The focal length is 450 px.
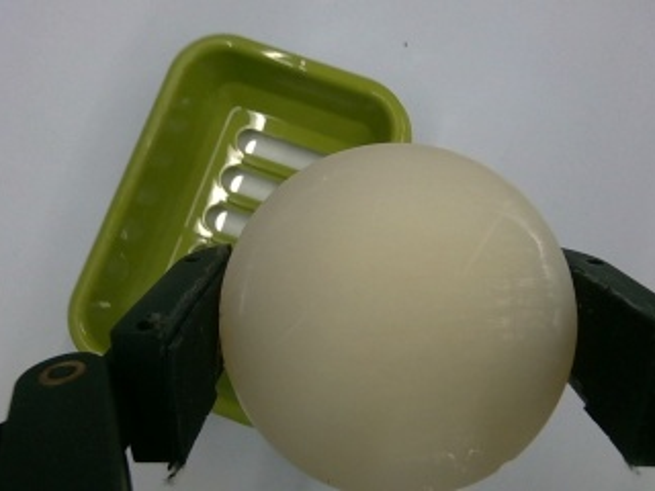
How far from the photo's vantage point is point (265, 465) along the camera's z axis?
17.9cm

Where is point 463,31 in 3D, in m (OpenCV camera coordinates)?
(0.062, -0.098, 0.199)

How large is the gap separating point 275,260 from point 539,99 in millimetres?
169

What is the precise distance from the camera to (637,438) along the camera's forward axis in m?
0.068

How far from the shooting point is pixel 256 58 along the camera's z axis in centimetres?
17.0

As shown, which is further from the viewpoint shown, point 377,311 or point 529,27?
point 529,27

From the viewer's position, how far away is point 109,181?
200mm

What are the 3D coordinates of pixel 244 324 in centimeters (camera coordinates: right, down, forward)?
(-1.5, 1.4, 8.1)

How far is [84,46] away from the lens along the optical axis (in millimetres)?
208

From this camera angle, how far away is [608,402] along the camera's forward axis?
0.074 m

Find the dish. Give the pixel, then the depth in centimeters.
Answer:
(170, 172), 17.6 centimeters

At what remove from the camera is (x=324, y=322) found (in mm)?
77

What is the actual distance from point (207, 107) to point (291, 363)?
0.140m

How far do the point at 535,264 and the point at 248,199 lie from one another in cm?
13.1

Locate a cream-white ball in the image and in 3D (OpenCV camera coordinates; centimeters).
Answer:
(398, 318), at (1.2, 1.2, 7.5)

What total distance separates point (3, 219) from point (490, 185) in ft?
0.691

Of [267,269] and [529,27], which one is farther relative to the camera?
[529,27]

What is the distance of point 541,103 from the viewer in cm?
19.4

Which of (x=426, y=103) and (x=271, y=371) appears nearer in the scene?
(x=271, y=371)
